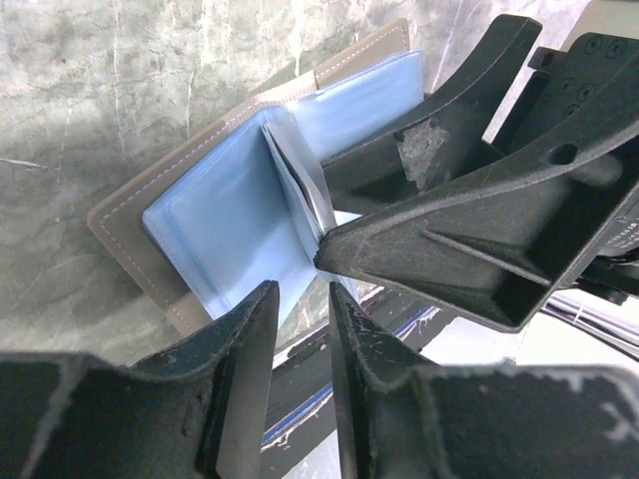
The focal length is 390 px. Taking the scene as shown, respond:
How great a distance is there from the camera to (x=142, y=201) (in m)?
0.136

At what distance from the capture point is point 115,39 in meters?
0.112

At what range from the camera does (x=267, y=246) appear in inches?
6.73

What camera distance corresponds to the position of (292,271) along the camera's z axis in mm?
189

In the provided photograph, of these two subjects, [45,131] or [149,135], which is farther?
[149,135]

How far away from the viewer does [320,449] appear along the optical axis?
306mm

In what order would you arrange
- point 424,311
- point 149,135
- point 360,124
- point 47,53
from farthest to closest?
point 424,311
point 360,124
point 149,135
point 47,53

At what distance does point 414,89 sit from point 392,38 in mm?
32

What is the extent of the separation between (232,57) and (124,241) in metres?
0.076

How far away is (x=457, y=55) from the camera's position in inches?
9.64

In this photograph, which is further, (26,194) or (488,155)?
(488,155)

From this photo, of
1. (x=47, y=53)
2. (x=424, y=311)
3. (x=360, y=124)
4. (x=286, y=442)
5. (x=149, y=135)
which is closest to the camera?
(x=47, y=53)

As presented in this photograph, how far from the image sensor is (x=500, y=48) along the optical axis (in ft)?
0.533

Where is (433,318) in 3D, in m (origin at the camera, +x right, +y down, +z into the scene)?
(0.110, 0.073, 0.374)

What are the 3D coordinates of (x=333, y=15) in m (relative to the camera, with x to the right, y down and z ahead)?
(0.007, -0.096, 0.165)

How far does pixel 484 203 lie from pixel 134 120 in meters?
0.116

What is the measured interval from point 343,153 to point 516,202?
0.073 m

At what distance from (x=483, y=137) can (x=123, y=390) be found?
19.8cm

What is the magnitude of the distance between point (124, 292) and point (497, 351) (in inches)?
27.64

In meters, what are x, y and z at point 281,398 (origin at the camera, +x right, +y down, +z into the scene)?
(-0.024, 0.098, 0.244)

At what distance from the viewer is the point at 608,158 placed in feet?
0.387

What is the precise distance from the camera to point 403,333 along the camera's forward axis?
337 millimetres

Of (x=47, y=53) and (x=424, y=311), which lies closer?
(x=47, y=53)
